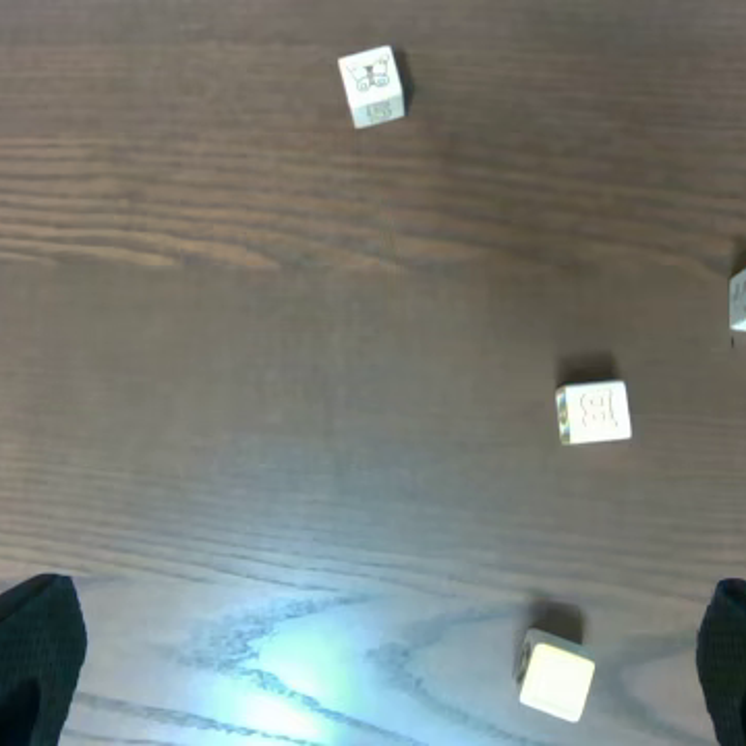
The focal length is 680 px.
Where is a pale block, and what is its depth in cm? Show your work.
Pixel: (589, 403)
Edges: (557, 416), (627, 408)
Apparent span = √((627 - 557)² + (416 - 408)²) = 70 px
True span ≈ 3.5 cm
Distance from the camera = focal length · true span / apparent span = 680 · 3.5 / 70 = 34.0 cm
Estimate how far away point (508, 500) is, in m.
0.368
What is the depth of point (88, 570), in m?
0.381
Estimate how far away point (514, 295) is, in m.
0.382
